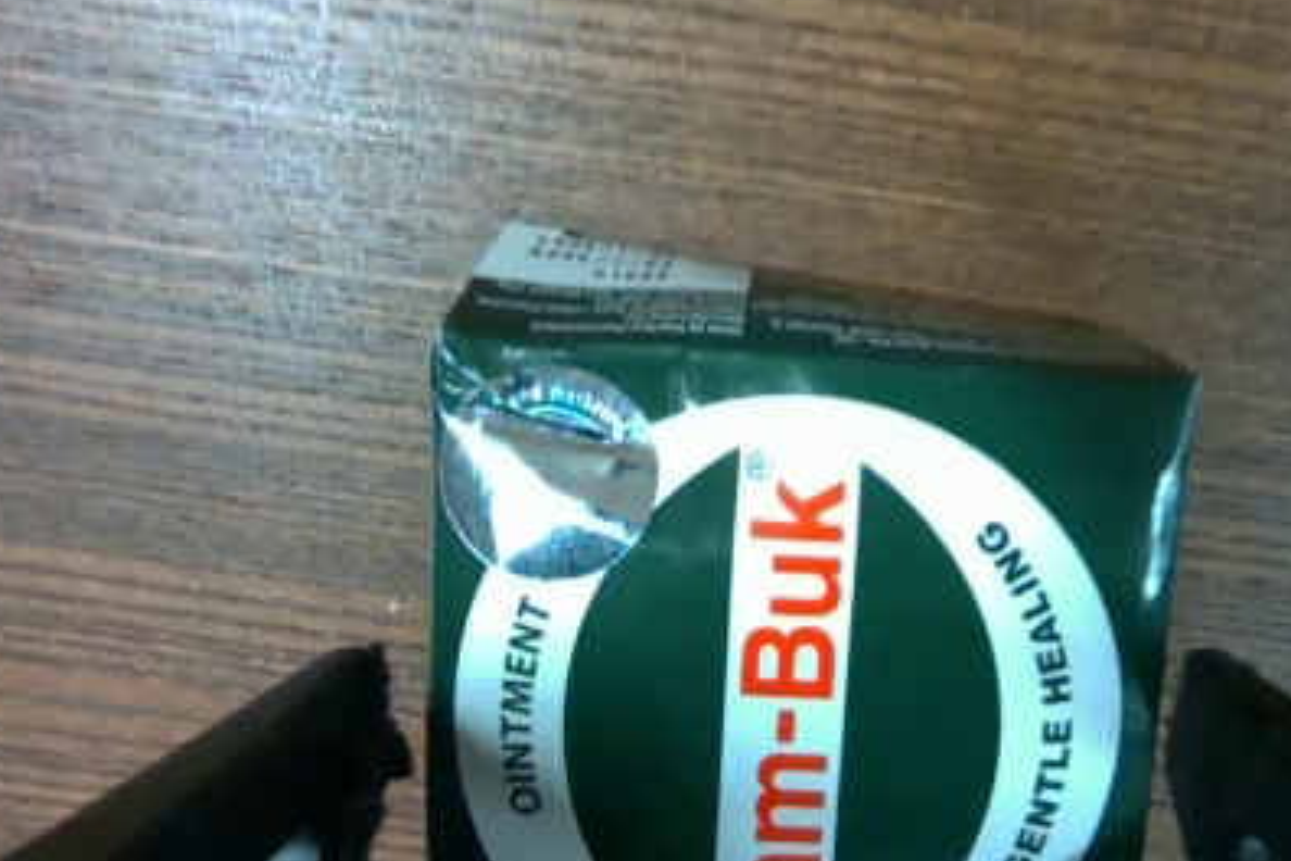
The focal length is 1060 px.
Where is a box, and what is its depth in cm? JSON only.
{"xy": [803, 523], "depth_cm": 8.6}
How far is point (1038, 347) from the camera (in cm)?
9.5
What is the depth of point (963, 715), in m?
0.088
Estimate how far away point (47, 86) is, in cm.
10.9
